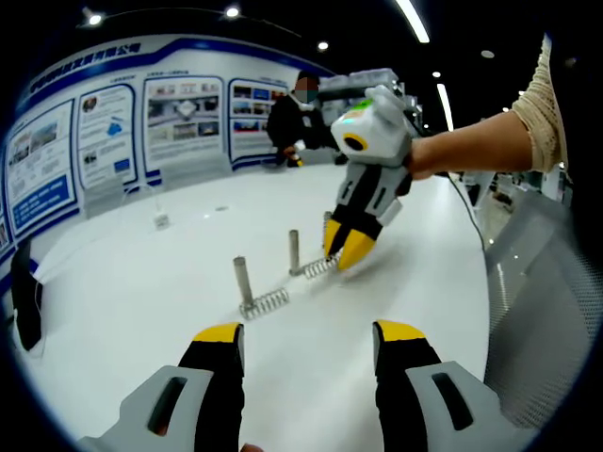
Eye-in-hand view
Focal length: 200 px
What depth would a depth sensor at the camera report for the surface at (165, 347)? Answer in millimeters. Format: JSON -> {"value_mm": 132}
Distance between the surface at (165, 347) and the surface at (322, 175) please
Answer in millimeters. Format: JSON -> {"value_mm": 982}
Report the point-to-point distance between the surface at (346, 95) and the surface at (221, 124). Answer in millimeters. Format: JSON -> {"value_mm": 1727}
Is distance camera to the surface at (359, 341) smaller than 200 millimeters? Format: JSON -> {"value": true}
